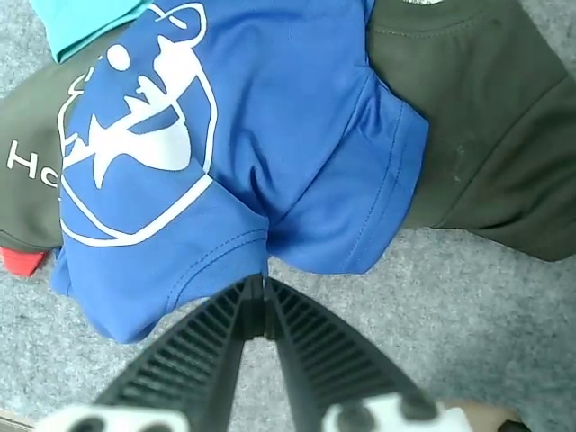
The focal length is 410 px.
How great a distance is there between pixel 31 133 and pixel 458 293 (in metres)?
0.263

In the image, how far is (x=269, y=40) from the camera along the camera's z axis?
21.4 cm

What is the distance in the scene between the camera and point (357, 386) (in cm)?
8.1

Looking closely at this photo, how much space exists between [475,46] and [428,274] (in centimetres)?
13.1

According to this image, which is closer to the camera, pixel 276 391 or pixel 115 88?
pixel 115 88

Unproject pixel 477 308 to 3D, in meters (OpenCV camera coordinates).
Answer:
(0.113, 0.054, 0.241)

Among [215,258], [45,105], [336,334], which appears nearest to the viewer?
[336,334]

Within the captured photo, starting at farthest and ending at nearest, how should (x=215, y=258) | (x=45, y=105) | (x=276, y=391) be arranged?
(x=276, y=391)
(x=45, y=105)
(x=215, y=258)

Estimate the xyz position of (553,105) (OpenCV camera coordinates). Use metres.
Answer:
(0.145, -0.060, 0.221)

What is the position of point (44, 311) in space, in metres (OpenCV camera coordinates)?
(-0.181, 0.071, 0.305)

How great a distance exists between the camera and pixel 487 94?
0.224 meters

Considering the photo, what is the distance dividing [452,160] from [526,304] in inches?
3.75

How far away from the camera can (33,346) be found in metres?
0.308

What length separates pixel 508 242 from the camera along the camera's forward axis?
22.7 cm

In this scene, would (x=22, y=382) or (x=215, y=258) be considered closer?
(x=215, y=258)

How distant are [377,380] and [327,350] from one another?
14mm

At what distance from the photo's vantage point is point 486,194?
226 mm

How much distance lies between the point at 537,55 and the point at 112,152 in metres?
0.230

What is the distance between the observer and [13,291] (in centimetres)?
31.0

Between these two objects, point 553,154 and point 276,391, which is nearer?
point 553,154

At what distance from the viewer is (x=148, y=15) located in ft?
0.696

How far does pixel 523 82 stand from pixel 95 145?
0.746ft

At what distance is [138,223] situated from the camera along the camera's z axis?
0.645 feet
